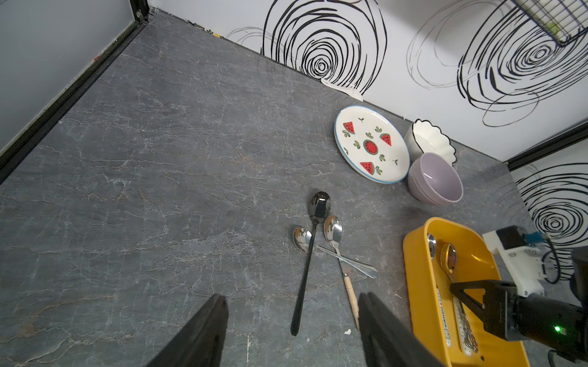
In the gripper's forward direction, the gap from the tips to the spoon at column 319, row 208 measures 24 cm.
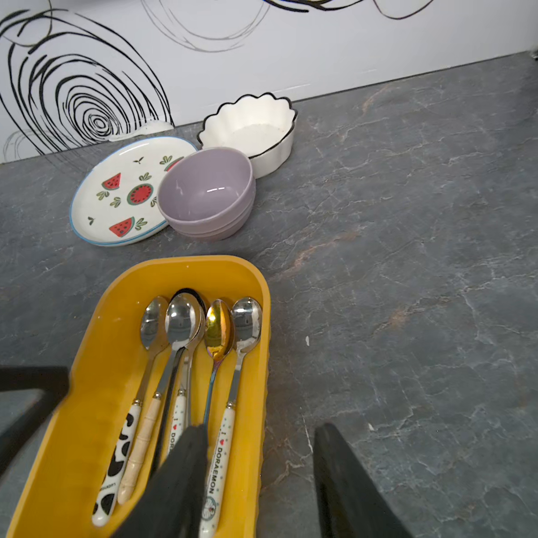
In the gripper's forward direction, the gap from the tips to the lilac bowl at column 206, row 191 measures 32 cm.
